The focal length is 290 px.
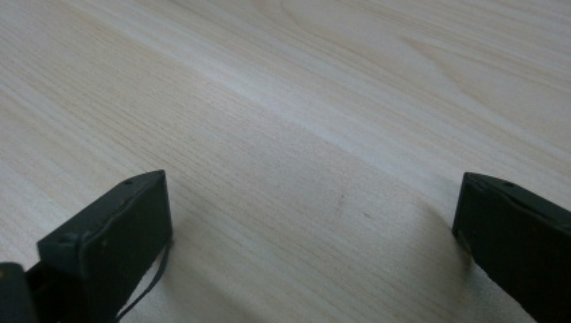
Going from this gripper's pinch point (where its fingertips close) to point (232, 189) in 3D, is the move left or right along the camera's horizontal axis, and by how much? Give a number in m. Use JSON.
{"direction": "left", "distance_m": 0.028}

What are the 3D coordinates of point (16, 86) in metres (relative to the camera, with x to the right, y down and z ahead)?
(-0.116, -0.032, 0.125)

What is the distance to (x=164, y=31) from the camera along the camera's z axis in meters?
0.142

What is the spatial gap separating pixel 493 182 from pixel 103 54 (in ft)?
0.525

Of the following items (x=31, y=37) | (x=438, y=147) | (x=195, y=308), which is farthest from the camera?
(x=31, y=37)

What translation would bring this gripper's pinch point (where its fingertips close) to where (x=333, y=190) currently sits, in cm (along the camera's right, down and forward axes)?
(0.8, 0.4, -0.8)

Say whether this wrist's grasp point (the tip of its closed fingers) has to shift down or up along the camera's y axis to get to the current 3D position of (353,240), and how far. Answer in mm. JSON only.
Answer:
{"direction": "down", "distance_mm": 20}

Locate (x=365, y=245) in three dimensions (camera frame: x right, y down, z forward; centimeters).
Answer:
(2.6, 2.8, 9.6)

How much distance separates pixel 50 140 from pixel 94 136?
17mm

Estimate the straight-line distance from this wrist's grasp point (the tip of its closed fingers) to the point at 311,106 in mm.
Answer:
30

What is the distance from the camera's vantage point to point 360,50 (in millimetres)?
136

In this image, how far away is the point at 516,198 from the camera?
0.066 metres

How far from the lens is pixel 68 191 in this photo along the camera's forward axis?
10.3 centimetres

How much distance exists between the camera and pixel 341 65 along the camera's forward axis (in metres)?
0.132

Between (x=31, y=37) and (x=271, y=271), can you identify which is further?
(x=31, y=37)

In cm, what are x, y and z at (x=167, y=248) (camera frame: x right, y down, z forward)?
(-3.8, 2.8, 9.5)

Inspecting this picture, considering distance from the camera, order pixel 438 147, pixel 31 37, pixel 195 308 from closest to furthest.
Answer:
pixel 195 308
pixel 438 147
pixel 31 37

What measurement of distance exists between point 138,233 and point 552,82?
171 millimetres

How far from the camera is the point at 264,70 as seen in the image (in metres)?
0.130

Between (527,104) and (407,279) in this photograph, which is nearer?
(407,279)

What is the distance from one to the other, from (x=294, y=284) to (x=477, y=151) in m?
0.085

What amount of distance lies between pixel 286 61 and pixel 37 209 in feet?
0.364

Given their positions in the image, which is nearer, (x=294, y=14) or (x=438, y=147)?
(x=438, y=147)

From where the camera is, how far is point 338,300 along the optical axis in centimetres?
8.8

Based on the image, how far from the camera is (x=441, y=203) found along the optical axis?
0.336 feet

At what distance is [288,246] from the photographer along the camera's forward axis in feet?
0.314

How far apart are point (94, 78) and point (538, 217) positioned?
0.159 metres
